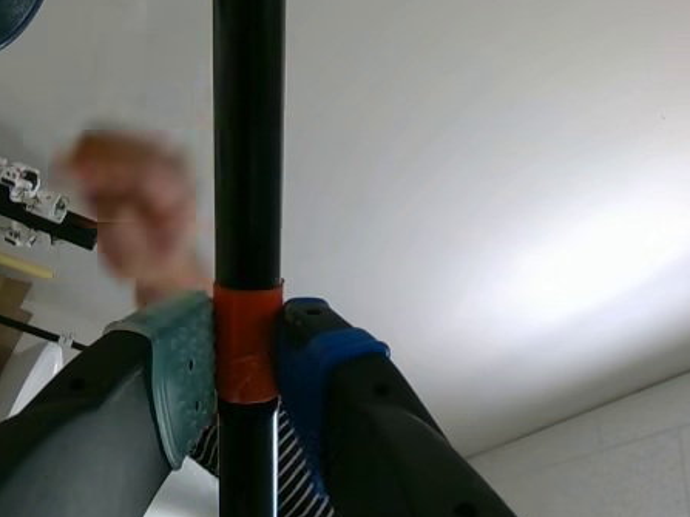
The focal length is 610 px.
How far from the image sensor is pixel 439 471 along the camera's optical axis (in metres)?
0.070

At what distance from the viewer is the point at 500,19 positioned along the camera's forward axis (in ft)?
3.878

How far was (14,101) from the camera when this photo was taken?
142.7 cm

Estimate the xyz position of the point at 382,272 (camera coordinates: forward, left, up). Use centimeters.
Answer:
(180.8, -10.7, -4.3)

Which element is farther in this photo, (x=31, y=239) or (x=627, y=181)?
(x=31, y=239)

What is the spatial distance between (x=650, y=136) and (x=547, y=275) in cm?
50.0

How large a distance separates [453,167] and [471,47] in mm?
309

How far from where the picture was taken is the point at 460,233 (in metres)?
1.637

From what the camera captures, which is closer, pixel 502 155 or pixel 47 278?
pixel 502 155

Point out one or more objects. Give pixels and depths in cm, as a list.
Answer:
- rod [250, 164]: 10.9 cm

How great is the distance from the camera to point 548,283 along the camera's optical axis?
1.737 m

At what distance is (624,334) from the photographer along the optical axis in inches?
72.76

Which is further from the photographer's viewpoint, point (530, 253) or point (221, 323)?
point (530, 253)

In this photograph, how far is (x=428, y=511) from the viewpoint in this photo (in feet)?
0.209

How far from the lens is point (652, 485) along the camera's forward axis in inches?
69.43

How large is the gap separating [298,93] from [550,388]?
1434 mm

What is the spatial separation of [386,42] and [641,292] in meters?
1.004

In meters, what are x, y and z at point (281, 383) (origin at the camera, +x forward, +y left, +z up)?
(0.117, 0.012, -0.025)
